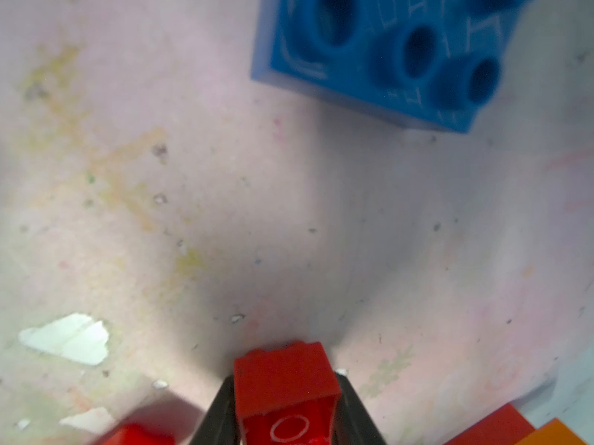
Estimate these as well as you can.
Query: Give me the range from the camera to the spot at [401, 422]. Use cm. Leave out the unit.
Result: 14.5
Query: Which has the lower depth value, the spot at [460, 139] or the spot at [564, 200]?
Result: spot at [460, 139]
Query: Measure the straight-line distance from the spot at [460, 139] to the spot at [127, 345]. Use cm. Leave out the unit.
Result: 11.4
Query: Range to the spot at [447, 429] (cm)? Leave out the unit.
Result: 17.1
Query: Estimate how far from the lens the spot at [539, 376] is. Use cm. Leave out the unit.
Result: 18.2
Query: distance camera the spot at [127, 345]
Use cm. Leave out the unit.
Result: 6.9
